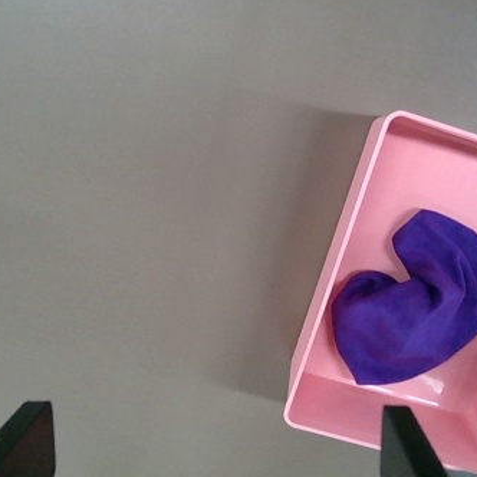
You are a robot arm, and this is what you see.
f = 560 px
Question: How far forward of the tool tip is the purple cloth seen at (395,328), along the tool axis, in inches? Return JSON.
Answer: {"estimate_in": 15.9}

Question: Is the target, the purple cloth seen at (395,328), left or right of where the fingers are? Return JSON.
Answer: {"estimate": "right"}

